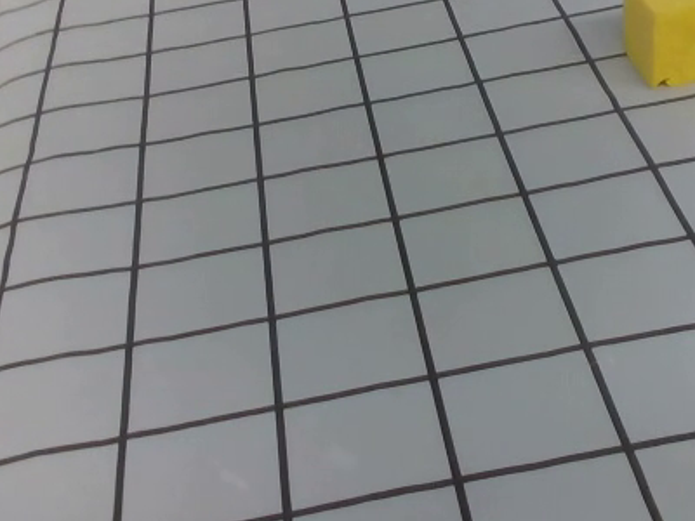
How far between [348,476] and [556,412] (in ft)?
0.211

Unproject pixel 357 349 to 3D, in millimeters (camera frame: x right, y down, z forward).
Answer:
(3, 29, 343)

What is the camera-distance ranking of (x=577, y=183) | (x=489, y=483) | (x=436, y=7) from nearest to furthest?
(x=489, y=483) < (x=577, y=183) < (x=436, y=7)

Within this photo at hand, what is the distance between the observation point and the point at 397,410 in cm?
32.0

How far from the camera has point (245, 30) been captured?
1.728 feet

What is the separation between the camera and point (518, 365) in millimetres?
327

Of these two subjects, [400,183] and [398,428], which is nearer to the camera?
[398,428]

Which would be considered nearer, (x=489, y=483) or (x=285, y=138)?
(x=489, y=483)

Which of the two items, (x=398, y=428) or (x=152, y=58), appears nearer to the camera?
(x=398, y=428)

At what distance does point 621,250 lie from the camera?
36.0cm

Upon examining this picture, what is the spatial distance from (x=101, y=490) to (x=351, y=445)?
74 mm

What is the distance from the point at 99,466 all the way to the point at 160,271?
8.9 centimetres

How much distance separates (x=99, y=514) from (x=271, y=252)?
118mm

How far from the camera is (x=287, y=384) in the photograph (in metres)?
0.335

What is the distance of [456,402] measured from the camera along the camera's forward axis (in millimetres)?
320

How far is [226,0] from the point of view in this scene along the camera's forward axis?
55.6 cm

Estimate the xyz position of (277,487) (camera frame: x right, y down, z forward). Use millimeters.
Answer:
(-20, 65, 305)

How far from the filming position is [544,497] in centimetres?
28.9

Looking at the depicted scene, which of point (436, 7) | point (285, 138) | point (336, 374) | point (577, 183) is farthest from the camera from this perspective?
point (436, 7)

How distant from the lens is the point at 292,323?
357 millimetres

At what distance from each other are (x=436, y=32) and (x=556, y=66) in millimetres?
67

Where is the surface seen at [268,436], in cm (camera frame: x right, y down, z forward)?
(-2.4, 5.3, 32.0)

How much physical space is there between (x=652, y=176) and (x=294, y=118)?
0.508 ft
